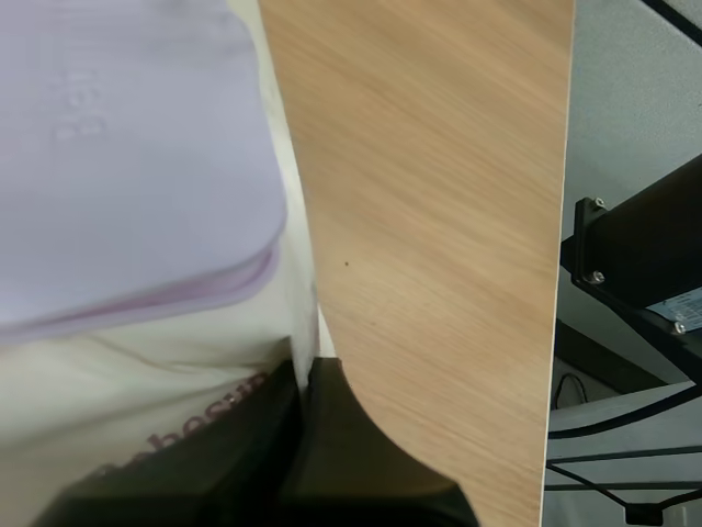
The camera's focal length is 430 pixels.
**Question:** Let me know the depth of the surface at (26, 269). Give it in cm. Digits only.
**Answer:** 13.7

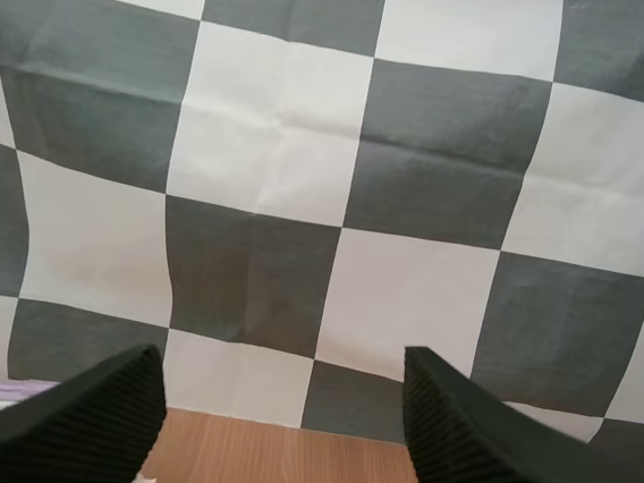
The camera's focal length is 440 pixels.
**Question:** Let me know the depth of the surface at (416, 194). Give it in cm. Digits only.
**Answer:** 39.5

